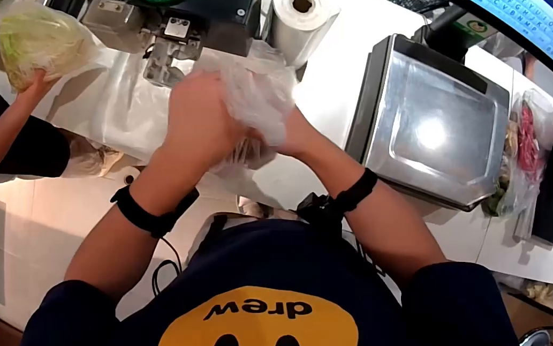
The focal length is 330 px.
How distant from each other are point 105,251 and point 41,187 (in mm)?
1559

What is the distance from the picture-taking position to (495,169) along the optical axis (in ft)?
2.15

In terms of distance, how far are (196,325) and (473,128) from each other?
26.65 inches

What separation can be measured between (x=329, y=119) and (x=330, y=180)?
1.397 ft

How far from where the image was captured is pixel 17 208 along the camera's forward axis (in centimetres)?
140.0

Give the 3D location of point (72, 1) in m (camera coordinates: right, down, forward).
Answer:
(-0.509, -0.441, 0.643)

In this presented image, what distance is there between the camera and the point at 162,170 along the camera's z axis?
324mm

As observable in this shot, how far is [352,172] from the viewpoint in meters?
0.42

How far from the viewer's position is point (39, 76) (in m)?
0.54

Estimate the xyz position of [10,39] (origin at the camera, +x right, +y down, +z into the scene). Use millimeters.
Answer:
(-516, -257, 451)

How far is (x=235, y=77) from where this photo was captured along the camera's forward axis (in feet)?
0.95

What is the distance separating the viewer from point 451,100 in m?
0.65

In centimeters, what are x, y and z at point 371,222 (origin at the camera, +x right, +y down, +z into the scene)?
(12.3, 6.5, 41.0)

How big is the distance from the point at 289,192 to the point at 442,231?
0.43 meters

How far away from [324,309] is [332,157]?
19.4 cm

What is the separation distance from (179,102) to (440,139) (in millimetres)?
554

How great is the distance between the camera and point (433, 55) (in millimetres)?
717

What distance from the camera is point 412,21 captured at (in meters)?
0.78
